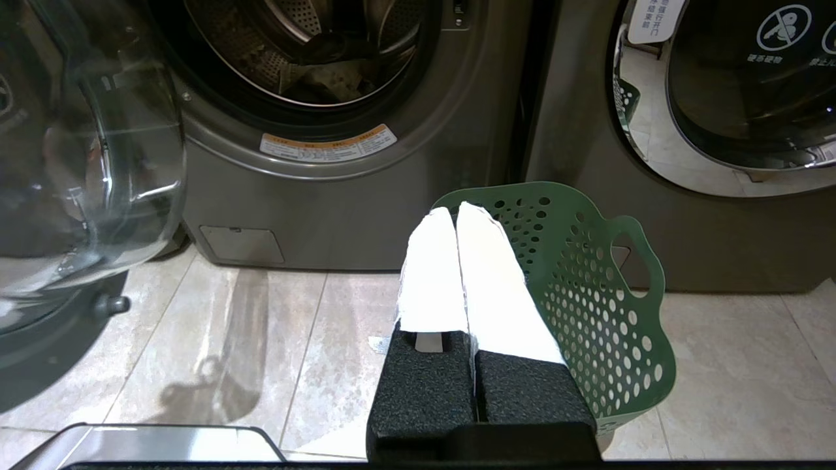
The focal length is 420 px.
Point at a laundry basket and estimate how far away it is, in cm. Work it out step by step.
Location: (602, 320)
Opposite edges: (514, 184), (666, 394)
Size in pixels = sqrt((666 - 514)^2 + (394 - 184)^2) = 259 px
Actual size ≈ 38.1 cm
Distance = focal length * actual size / size in pixels = 420 * 38.1 / 259 = 61.8 cm
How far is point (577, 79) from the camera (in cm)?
60.6
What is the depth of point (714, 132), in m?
0.638
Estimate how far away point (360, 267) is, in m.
0.966
